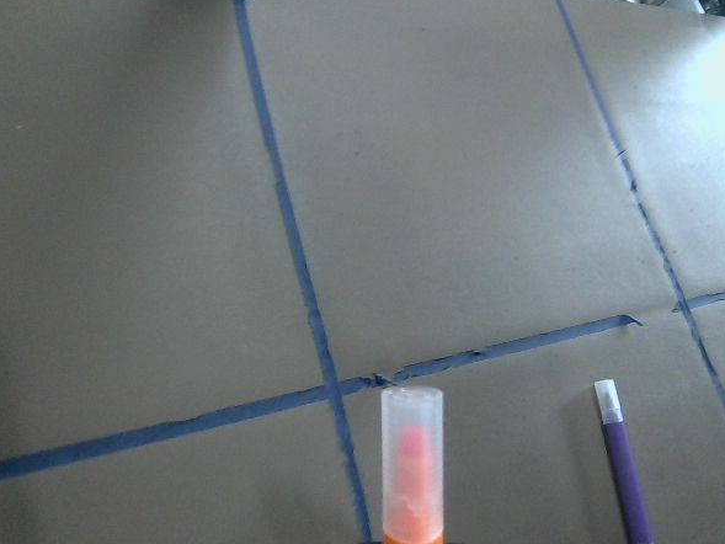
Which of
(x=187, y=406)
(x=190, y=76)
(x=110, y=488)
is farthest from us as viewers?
(x=190, y=76)

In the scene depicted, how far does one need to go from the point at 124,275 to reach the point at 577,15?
0.613 meters

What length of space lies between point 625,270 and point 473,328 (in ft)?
0.666

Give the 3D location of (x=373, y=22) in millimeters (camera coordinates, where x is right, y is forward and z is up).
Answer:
(11, 546, 238)

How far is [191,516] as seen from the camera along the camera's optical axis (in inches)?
13.07

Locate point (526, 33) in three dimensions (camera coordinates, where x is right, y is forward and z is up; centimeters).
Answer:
(18.4, 63.9, 26.8)

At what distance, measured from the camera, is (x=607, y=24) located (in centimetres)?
71.2

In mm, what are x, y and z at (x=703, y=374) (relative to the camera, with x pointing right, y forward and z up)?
(332, 549, -100)

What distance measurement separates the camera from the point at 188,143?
16.61 inches

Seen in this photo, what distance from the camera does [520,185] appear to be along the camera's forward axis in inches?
21.46

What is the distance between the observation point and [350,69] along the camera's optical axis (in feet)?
1.683

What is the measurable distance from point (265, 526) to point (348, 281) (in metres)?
0.176

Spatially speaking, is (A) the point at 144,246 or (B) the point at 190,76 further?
(B) the point at 190,76

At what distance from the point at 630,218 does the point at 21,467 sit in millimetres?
567

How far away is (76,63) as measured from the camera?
1.346ft

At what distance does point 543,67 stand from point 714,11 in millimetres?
477

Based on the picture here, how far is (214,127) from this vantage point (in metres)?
0.436

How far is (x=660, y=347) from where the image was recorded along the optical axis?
1.772 feet

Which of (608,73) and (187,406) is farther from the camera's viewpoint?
(608,73)

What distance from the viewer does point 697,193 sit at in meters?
0.658

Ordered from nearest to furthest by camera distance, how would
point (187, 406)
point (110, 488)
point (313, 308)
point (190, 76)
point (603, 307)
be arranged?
1. point (110, 488)
2. point (187, 406)
3. point (313, 308)
4. point (190, 76)
5. point (603, 307)

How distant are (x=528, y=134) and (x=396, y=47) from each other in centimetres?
15.8

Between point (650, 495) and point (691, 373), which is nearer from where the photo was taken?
point (650, 495)
